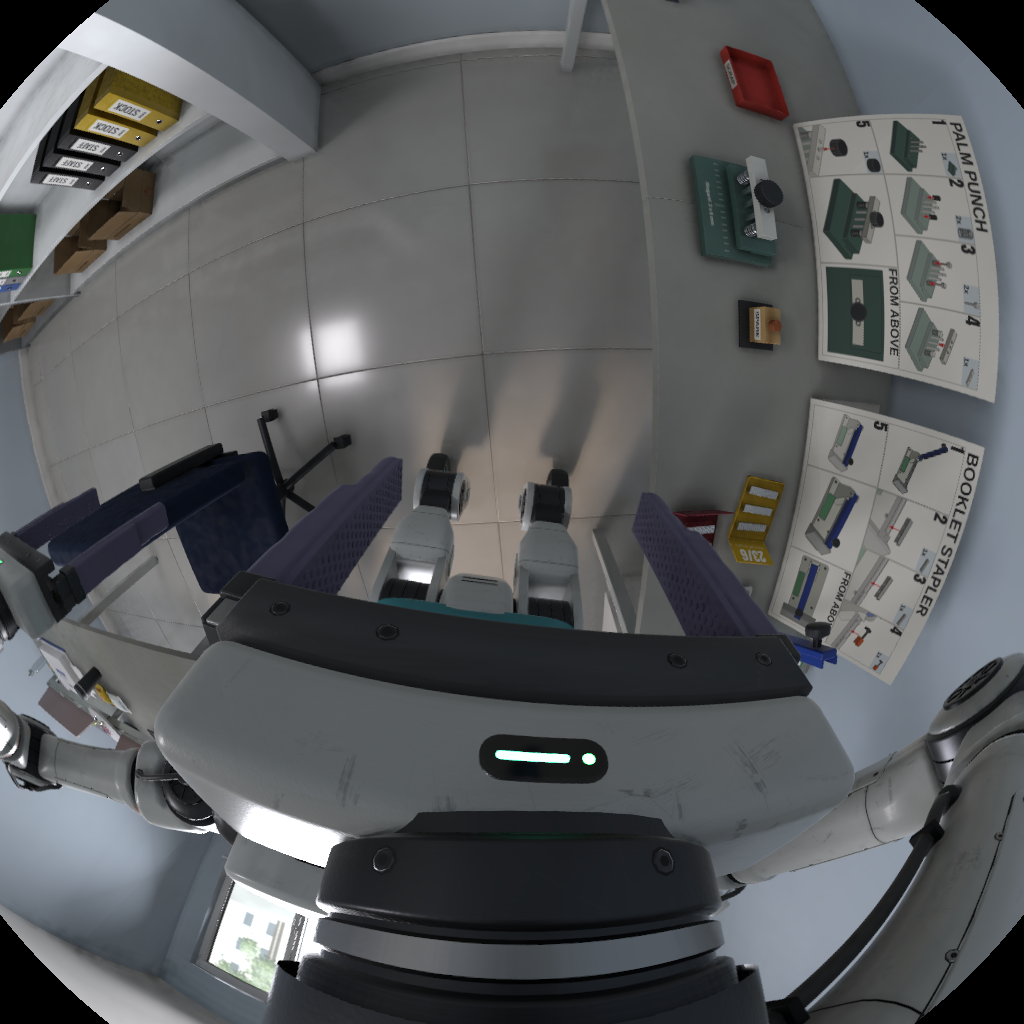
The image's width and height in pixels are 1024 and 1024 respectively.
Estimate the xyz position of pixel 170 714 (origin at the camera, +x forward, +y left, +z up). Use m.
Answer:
(0.039, 0.054, -0.032)

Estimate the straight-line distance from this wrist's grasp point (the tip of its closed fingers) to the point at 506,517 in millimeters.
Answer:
1231

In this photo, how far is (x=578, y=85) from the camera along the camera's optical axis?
0.763 meters

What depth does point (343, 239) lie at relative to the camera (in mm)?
1027

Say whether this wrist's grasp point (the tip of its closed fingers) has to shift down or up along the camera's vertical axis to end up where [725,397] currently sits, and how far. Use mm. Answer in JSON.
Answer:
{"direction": "up", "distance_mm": 156}

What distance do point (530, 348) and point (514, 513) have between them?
0.586 meters

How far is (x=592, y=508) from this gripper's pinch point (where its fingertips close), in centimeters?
124.3

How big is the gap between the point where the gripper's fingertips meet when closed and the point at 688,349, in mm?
412

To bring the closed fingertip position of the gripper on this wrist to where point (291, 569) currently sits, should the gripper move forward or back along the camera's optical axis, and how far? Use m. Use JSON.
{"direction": "back", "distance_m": 0.109}

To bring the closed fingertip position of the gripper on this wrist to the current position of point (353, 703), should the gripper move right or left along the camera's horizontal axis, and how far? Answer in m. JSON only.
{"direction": "left", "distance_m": 0.030}

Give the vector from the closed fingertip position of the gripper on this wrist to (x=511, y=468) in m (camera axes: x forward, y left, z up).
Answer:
(1.153, 0.007, 0.142)

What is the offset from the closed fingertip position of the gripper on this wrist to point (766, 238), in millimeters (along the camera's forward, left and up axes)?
(120, -308, 327)

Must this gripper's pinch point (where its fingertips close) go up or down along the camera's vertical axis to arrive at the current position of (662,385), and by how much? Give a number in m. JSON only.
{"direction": "up", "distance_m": 0.164}

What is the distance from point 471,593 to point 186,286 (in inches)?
68.10

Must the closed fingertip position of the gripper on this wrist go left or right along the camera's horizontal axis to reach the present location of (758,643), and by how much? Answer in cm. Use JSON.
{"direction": "right", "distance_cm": 5.5}

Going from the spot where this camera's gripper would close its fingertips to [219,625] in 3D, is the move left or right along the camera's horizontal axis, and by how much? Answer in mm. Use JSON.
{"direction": "left", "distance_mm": 63}

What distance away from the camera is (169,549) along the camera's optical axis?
1.564 metres

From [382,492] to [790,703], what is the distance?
169mm

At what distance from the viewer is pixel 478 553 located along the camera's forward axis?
1.505 metres

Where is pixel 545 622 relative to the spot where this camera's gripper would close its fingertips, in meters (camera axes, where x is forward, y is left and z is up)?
(0.374, -0.046, -0.178)
